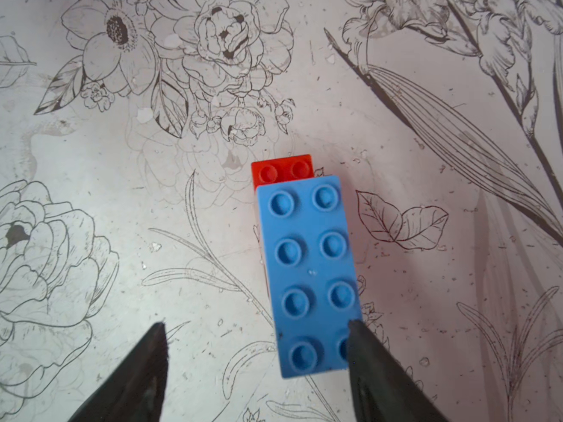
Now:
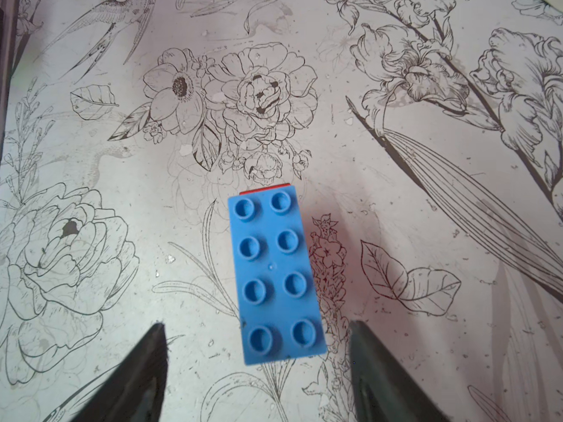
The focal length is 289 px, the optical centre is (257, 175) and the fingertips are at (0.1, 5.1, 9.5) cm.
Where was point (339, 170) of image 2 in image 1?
[326, 118]
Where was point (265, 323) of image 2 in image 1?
[306, 335]
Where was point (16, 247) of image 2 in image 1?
out of view
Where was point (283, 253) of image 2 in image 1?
[328, 259]
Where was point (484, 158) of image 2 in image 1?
[465, 87]
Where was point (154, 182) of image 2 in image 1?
[113, 160]
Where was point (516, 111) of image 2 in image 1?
[492, 33]
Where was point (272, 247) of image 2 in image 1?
[315, 252]
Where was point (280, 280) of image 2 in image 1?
[323, 290]
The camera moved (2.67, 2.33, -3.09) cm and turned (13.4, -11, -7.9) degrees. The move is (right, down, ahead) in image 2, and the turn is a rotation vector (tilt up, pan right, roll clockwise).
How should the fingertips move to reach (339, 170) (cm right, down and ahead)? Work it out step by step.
In image 1: (326, 118)
Lens distortion: small
Corrected for the turn = (326, 118) rotated by (-13.4, 11, 7.9) degrees = (390, 199)
Shift in x = 390 - 339 = 51 px
Pixels from centre = 390 - 257 = 133 px
Depth = (focal length * move right - pixels from centre * move ahead) / shift = (289 * 2.67 - 133 * (-3.09)) / 51 = (771.63 - (-410.97)) / 51 = 1182.6 / 51 = 23.2 cm
Right of the camera = (x - centre x) * depth / focal length = (339 - 257) * 23.2 / 289 = 6.6 cm
Down from the camera = (y - centre y) * depth / focal length = (170 - 175) * 23.2 / 289 = -0.4 cm
Offset = (right, down, depth) - fingertips = (6.6, -0.4, 23.2) - (0.1, 5.1, 9.5) = (6.5, -5.5, 13.7) cm
Between the fingers? no
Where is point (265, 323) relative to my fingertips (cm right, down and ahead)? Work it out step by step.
In image 1: (306, 335)
Lens distortion: small
Corrected for the turn = (306, 335) rotated by (-13.4, 11, 7.9) degrees = (347, 462)
Shift in y = 462 - 323 = 139 px
Pixels from centre = 462 - 175 = 287 px
Depth = (focal length * move down - pixels from centre * move ahead) / shift = (289 * 2.33 - 287 * (-3.09)) / 139 = (673.37 - (-886.83)) / 139 = 1560.2 / 139 = 11.2 cm
Right of the camera ≈ 0.3 cm
Down from the camera ≈ 5.3 cm
Offset = (right, down, depth) - fingertips = (0.3, 5.3, 11.2) - (0.1, 5.1, 9.5) = (0.2, 0.2, 1.7) cm
Between the fingers? maybe
